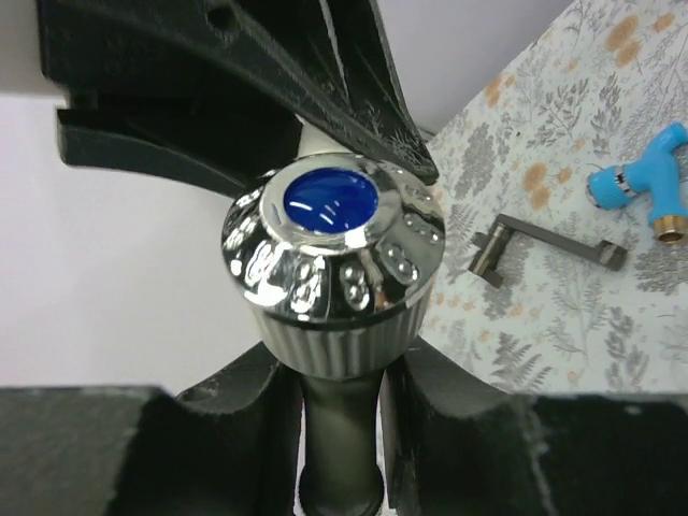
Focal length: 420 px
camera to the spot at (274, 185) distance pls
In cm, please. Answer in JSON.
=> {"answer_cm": 7.2}
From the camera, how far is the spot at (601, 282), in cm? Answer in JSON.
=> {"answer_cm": 38.9}
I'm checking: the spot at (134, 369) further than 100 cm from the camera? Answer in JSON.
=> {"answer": false}
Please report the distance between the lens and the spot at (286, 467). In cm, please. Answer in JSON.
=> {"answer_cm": 10.6}
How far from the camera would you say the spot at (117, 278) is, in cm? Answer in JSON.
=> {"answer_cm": 63.8}
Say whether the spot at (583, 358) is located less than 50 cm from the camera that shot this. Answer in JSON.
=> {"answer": true}
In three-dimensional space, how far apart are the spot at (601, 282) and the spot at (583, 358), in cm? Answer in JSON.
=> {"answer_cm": 7.3}
